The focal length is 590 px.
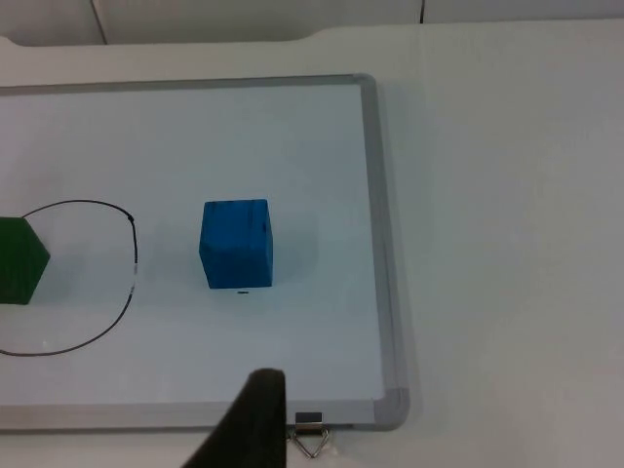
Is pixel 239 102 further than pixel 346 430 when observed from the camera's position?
Yes

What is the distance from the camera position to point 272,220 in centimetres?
50.8

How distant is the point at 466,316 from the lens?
441mm

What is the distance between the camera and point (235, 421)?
94 mm

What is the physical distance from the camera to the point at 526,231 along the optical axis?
0.49 m

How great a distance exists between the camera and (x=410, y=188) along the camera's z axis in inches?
20.83

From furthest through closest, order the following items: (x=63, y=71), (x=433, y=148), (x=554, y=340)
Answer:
(x=63, y=71) → (x=433, y=148) → (x=554, y=340)

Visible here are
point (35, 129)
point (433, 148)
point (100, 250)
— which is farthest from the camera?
point (35, 129)

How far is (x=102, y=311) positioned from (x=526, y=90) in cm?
45.8

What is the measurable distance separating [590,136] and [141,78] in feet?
1.53

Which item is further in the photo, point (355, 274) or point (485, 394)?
point (355, 274)

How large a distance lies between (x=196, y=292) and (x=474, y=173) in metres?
0.27

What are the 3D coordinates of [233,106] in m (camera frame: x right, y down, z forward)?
(-0.079, -0.148, 0.611)

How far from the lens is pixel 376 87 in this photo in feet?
2.06

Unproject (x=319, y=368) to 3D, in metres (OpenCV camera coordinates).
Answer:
(0.006, 0.082, 0.415)

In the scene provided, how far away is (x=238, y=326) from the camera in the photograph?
44.2cm

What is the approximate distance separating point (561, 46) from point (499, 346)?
1.295ft

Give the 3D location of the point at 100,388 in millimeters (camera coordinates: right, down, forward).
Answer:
(-146, 96, 417)

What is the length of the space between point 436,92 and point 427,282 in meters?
0.24

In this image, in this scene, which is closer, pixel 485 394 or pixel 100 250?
pixel 485 394

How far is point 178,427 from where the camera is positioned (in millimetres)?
396

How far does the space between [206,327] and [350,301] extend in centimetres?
11.0

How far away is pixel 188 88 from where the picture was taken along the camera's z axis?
0.64 metres
